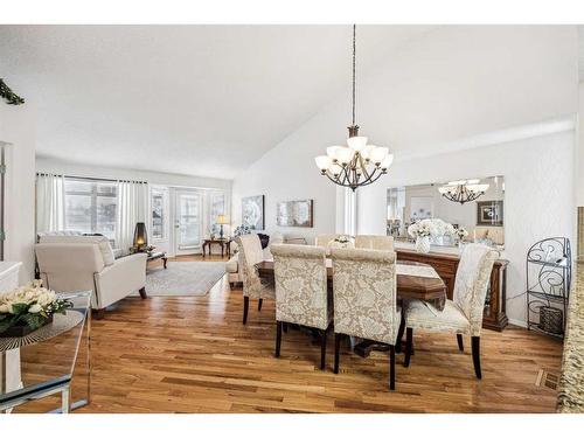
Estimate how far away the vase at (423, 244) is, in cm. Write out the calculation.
Edges: (423, 236), (423, 253)
Actual size ≈ 21.1 cm
Size in pixels = 253 - 236 = 17 px
Focal length ≈ 270 px
Distance from the camera = focal length * actual size / size in pixels = 270 * 21.1 / 17 = 335.1 cm
